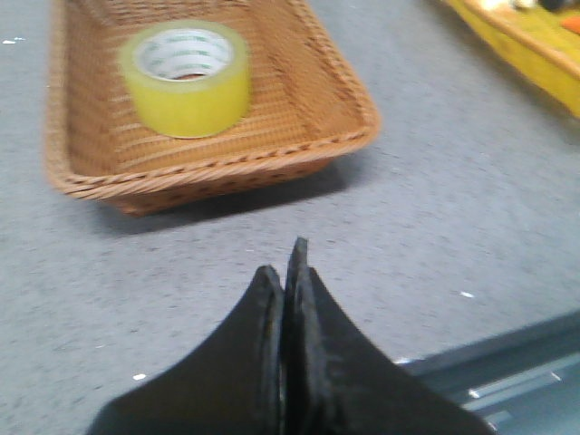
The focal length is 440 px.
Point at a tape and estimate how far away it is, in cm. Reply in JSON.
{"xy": [184, 67], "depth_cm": 44.1}
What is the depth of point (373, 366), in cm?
6.9
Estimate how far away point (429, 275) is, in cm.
32.7
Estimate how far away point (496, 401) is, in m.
0.272
